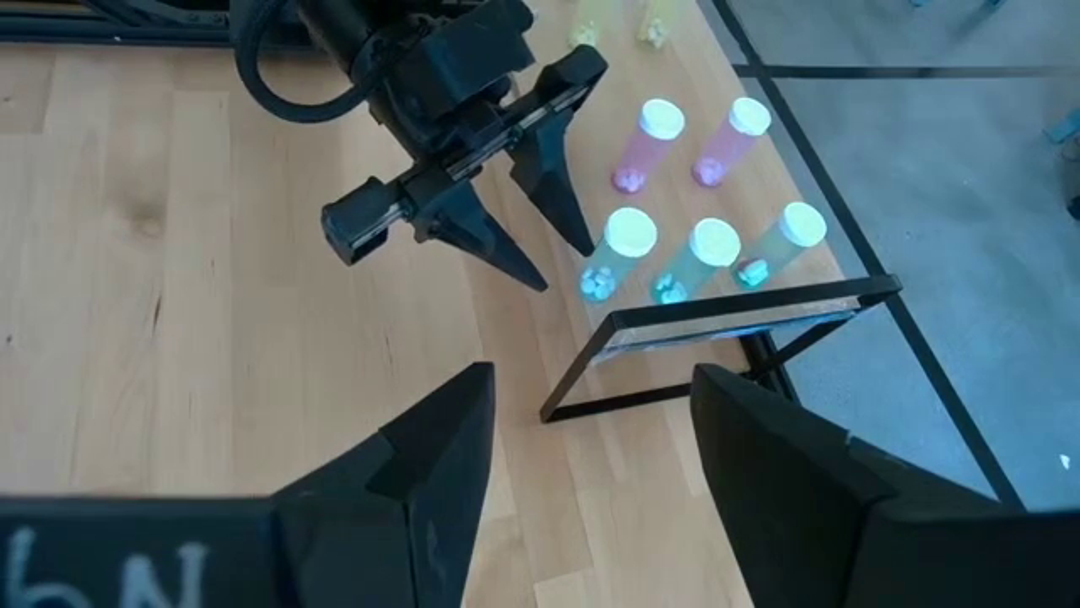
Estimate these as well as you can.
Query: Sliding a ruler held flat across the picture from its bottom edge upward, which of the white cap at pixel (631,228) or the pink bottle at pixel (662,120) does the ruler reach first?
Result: the white cap
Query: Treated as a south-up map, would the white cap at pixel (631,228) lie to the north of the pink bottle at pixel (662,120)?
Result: yes
